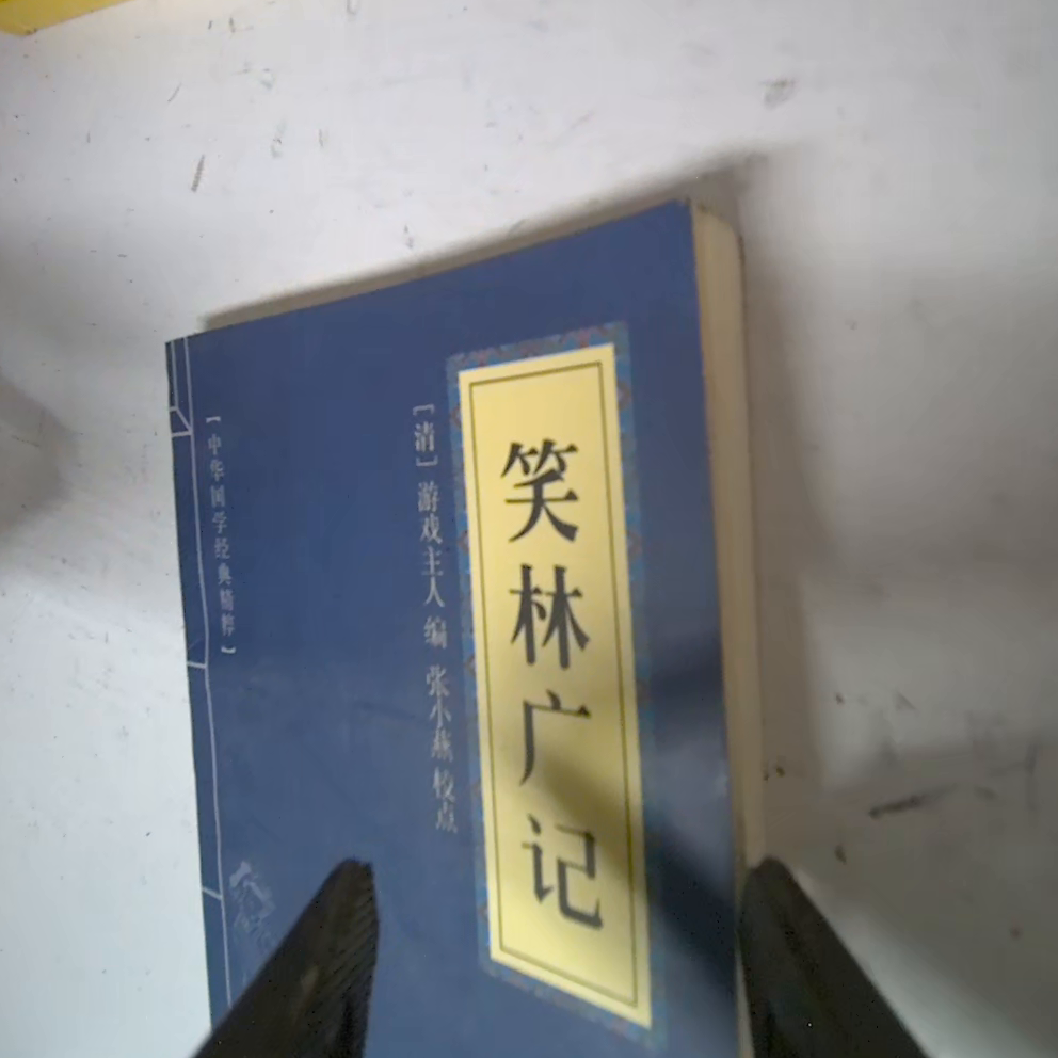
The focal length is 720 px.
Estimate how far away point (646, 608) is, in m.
0.100
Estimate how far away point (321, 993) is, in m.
0.073
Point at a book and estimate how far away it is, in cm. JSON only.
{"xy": [460, 449], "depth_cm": 11.6}
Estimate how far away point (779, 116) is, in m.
0.102
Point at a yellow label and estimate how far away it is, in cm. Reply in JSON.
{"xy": [545, 493], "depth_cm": 10.7}
